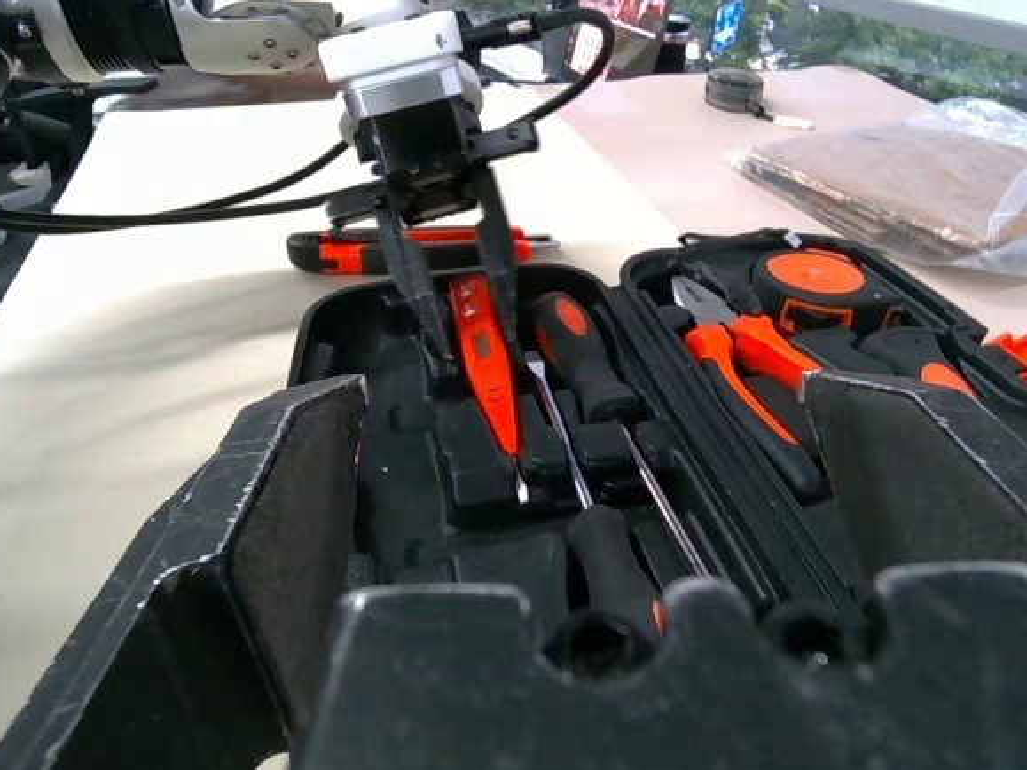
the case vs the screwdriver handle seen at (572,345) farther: The screwdriver handle.
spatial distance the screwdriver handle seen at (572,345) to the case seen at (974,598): 25.5 cm.
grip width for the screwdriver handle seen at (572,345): 2.3 cm.
